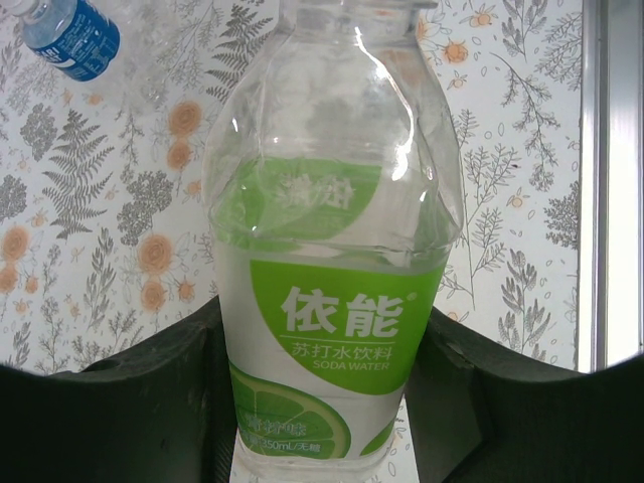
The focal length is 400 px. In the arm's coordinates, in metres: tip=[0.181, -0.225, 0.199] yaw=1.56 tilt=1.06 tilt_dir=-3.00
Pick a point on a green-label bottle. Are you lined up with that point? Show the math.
Green-label bottle: at (332, 252)
Spot straight below the gripper: (321, 292)
Gap right in the image ~ 0.022 m
Gap up in the image ~ 0.006 m
Image right, in the arm's axes = (cos(yaw), sin(yaw)) = (cos(1.56), sin(1.56)) = (0.011, 1.000)
Image up, in the arm's axes = (-sin(yaw), cos(yaw)) = (-1.000, 0.011)
Move = gap right * image right + gap up * image up = 0.022 * (0.011, 1.000) + 0.006 * (-1.000, 0.011) = (-0.006, 0.022) m
Goal = tip + move = (0.181, -0.225) + (-0.006, 0.022) = (0.175, -0.203) m
Distance to move = sqrt((-0.006)**2 + 0.022**2) = 0.023 m
Lined up (within 0.02 m)? 0.023 >= 0.02, so no
